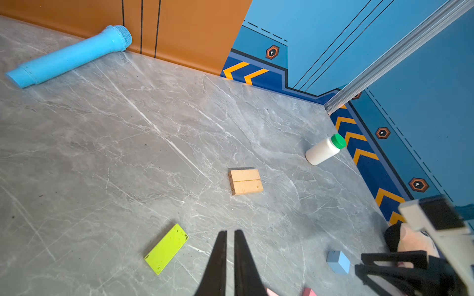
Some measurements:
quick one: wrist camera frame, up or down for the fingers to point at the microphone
Shift up.
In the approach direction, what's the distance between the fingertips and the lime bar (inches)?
That'd be 3.9 in.
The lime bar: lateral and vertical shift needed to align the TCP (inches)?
You'd go 3.7 in left and 6.1 in down.
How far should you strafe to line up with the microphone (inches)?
It comes to 11.8 in left.
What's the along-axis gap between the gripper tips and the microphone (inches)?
Around 11.5 in to go.
